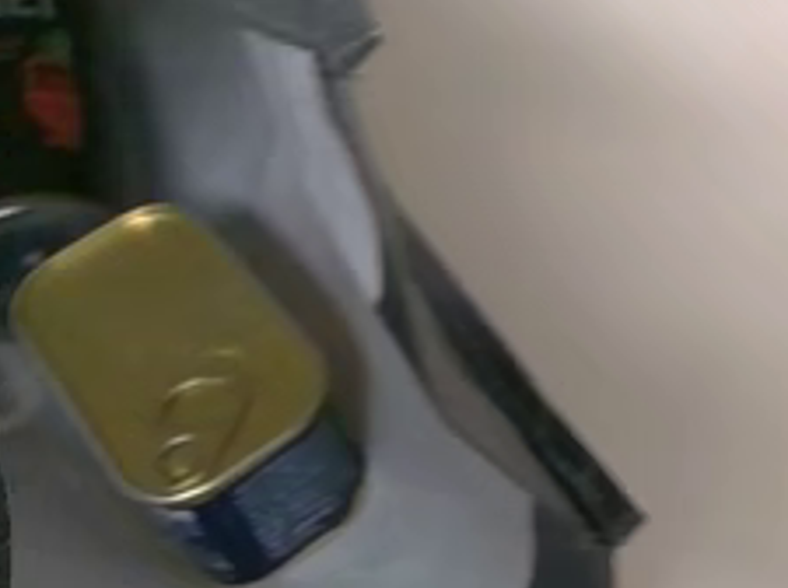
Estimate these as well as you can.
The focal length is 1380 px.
The gold-lidded tin at (187, 376) has a width of 6 centimeters.
In real life, the gold-lidded tin at (187, 376) is about 10 centimeters long.
Judging by eye, the gold-lidded tin at (187, 376) is 35 centimeters from the camera.
